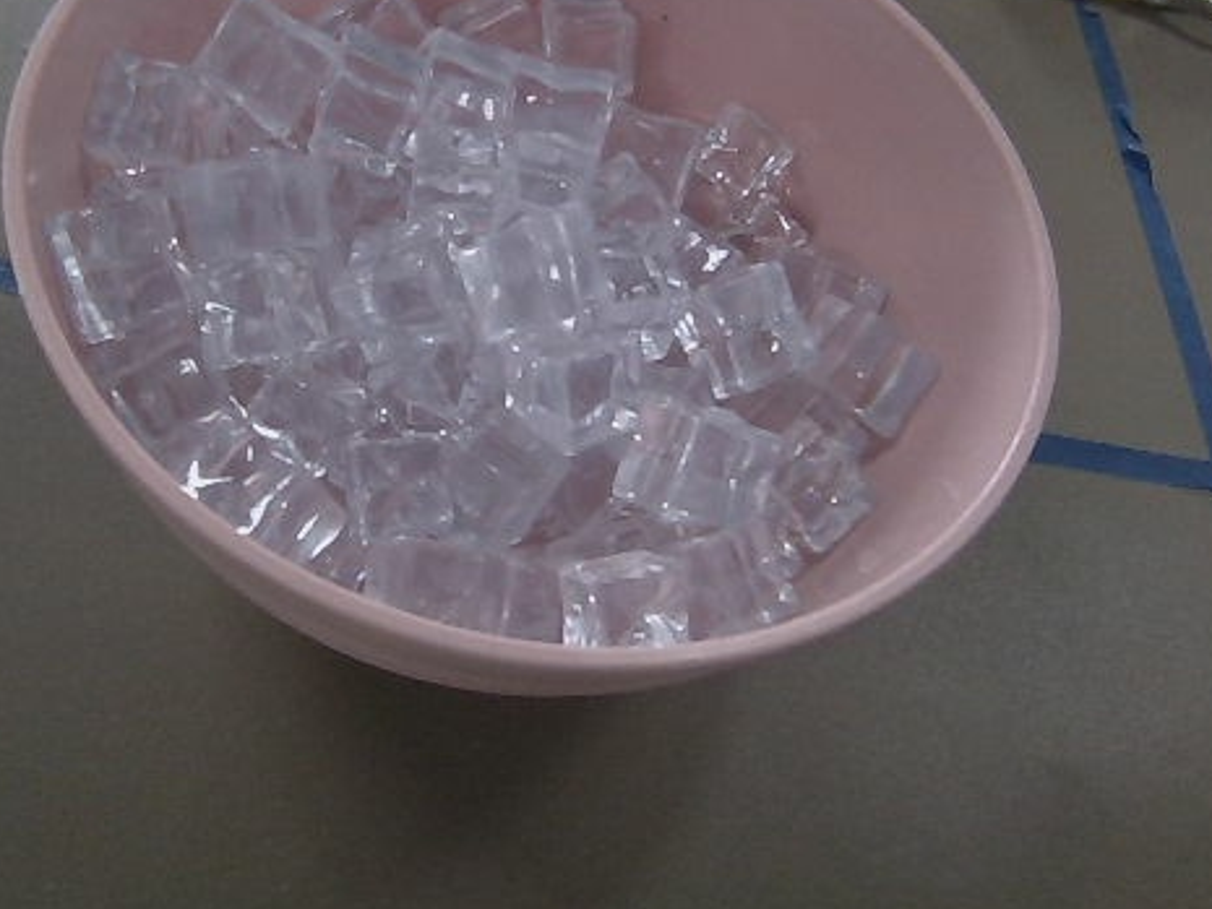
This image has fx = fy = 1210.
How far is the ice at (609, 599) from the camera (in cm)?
22.3
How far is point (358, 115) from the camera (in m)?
0.270
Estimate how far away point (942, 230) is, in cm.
26.9
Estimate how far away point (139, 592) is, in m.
0.268
